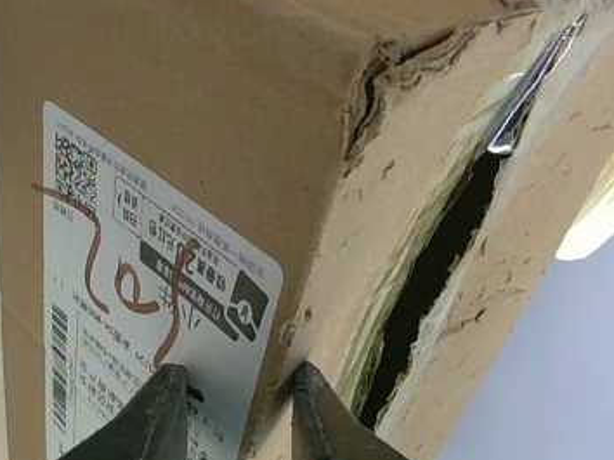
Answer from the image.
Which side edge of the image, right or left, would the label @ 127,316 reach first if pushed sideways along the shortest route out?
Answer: Left
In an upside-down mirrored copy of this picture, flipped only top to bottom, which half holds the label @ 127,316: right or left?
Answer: Left
